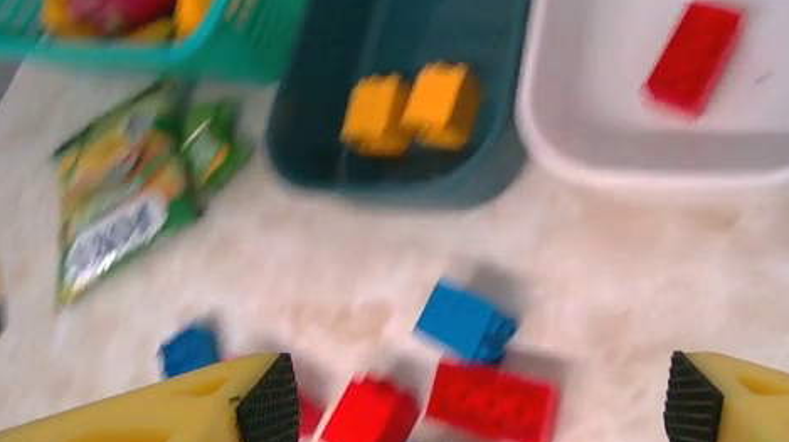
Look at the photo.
Q: If you cut the photo vertically between the blue lego @ x=463, y=321 and the small red plastic brick @ x=683, y=79, would the small red plastic brick @ x=683, y=79 be on the left-hand piece?
A: No
Q: Copying the photo's arrangement of the blue lego @ x=463, y=321 and the small red plastic brick @ x=683, y=79 onto a shelf, which side would the blue lego @ x=463, y=321 occupy, right or left?
A: Left
Q: Sweeping upward from the bottom border of the picture, would the small red plastic brick @ x=683, y=79 be reached before the blue lego @ x=463, y=321?
A: No
